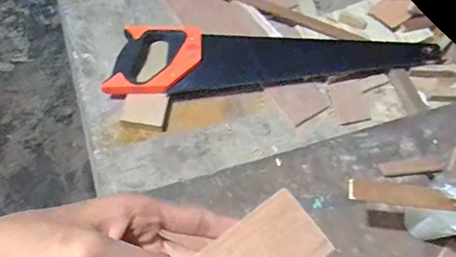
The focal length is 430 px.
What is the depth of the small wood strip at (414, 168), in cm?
58.4
